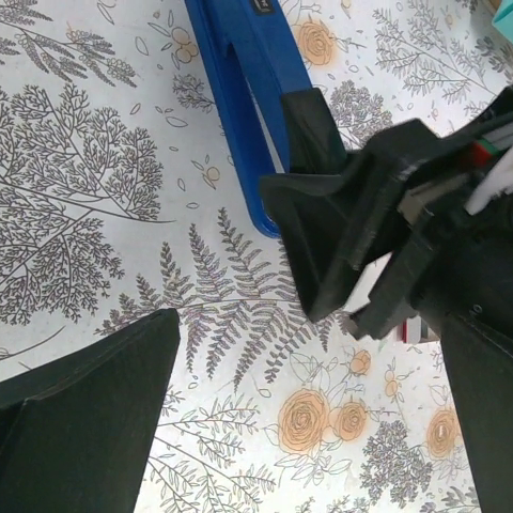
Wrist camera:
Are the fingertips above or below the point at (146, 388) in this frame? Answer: above
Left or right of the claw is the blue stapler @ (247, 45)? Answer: left
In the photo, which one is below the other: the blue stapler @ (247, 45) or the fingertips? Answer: the fingertips
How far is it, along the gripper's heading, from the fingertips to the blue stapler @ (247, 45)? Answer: about 13.9 cm
